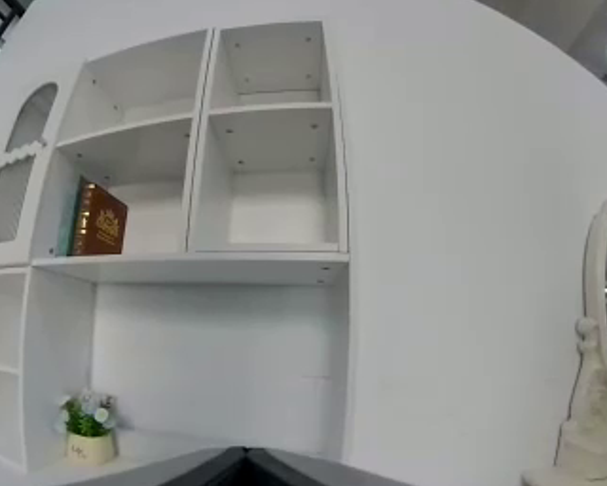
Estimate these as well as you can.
**Does the spot at pixel column 59, row 293 or the spot at pixel column 503, row 304 sit farther from the camera? Answer in a sentence.**
The spot at pixel column 503, row 304 is deeper.

**Can you measure the spot at pixel column 116, row 65 to the spot at pixel column 59, row 293 (centimetres)? Tell me briefly.**
Around 69.1 cm, point to point.

**From the camera, how far is the spot at pixel column 249, row 202 (centimetres)? Answer in a sentence.**
It's 79.1 cm away.

**The spot at pixel column 33, row 238 is how far from the spot at pixel column 249, row 202 (centimetres)? Tell me briefly.**
About 55.6 cm, straight-line.

**How long would a straight line from the spot at pixel column 437, row 445 to the spot at pixel column 503, row 304 be (centimetres)? Tell me briefly.**
Straight line: 41.3 cm.

**Camera-to-spot at pixel column 496, row 426 range (centimetres)? Tell me briefly.**
Looks like 61.9 cm.

**In terms of distance to the camera, which is greater: the spot at pixel column 437, row 445 or the spot at pixel column 116, row 65? Answer in a sentence.**
It's the spot at pixel column 116, row 65.

